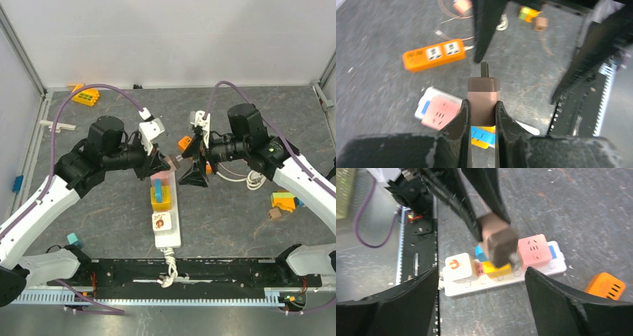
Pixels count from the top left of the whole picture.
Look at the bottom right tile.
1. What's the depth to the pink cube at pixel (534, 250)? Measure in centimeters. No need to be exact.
32 cm
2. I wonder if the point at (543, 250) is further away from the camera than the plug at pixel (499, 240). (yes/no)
Yes
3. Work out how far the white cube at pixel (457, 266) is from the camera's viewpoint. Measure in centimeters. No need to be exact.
33 cm
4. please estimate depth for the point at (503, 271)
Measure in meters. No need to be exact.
0.34 m
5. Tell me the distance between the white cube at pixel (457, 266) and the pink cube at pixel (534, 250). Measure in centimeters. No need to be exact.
17 cm
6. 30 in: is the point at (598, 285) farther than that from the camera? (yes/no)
No
